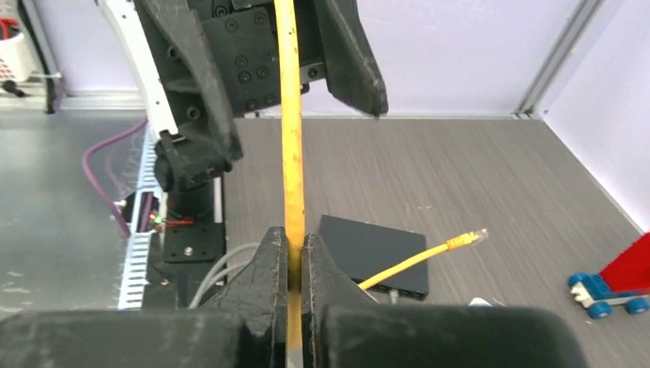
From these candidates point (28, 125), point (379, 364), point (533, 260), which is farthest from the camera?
point (28, 125)

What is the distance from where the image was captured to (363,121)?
828 millimetres

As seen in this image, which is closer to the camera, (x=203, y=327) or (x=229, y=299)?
(x=203, y=327)

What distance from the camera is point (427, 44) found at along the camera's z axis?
2.731ft

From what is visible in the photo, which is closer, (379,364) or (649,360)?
(379,364)

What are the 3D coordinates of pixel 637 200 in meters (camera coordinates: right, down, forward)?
(0.563, 0.030, 0.753)

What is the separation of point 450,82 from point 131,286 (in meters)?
0.751

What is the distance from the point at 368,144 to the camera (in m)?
0.778

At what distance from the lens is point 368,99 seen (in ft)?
0.507

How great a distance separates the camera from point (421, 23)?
79.6 centimetres

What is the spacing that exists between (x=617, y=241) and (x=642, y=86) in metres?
0.282

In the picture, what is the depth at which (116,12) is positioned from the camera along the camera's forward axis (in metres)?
0.466

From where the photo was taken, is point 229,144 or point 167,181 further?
point 167,181

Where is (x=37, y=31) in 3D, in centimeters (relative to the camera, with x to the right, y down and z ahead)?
(-49.3, -26.2, 67.2)

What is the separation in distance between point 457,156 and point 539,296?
300 millimetres

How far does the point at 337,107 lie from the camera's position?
33.46 inches

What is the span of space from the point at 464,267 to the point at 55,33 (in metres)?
0.786

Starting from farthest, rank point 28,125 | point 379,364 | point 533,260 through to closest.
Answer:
point 28,125 → point 533,260 → point 379,364

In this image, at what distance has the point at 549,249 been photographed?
2.156 feet

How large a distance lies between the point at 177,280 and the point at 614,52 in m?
0.871

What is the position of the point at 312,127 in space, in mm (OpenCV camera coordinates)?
(-25, -109, 790)

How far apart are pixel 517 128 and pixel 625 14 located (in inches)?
10.41

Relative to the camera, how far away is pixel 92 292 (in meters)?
0.484
